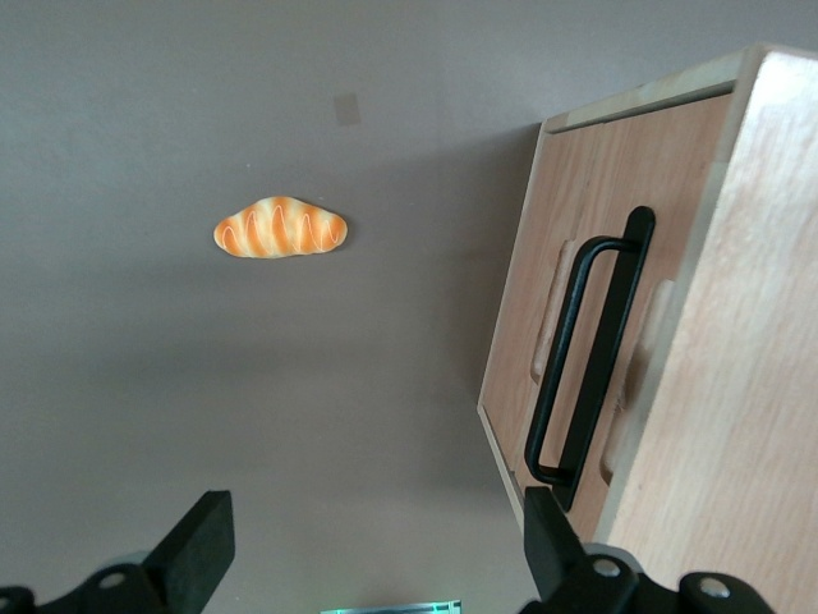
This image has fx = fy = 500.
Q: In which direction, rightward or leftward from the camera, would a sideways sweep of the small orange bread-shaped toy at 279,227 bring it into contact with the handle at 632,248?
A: Rightward.
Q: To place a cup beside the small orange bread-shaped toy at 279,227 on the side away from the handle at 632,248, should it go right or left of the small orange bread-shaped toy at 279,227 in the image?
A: Left.
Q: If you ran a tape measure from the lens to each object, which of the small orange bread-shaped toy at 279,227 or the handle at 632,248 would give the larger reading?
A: The small orange bread-shaped toy.
